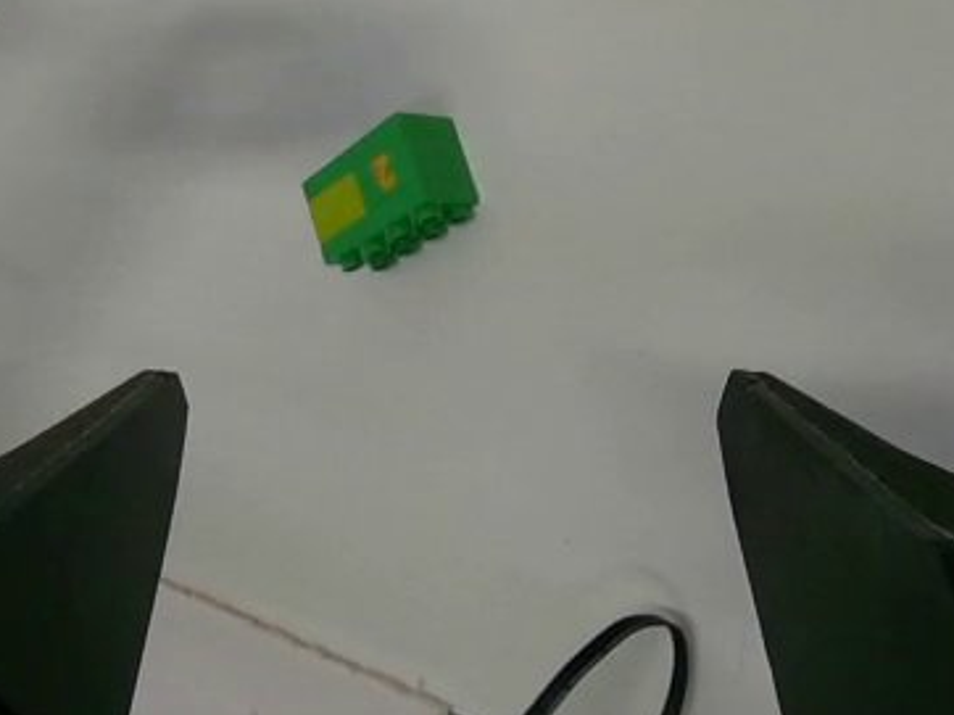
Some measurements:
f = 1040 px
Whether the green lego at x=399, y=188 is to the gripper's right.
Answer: no
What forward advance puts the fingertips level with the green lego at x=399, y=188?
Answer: about 20 cm
